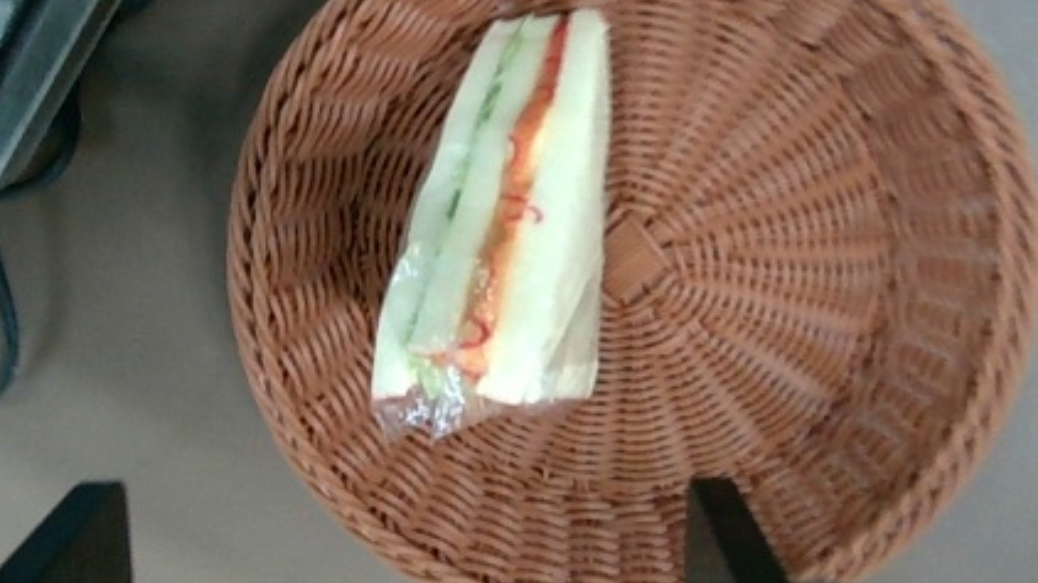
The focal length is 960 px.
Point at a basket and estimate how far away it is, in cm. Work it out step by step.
Pixel: (827, 230)
Edges: (250, 374), (1016, 122)
Apparent size = √((1016 - 250)² + (374 - 122)²) = 806 px
Actual size ≈ 29.1 cm
Distance = focal length × actual size / apparent size = 960 × 29.1 / 806 = 34.7 cm
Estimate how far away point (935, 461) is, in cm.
35.1
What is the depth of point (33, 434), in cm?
43.4
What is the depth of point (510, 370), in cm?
27.7
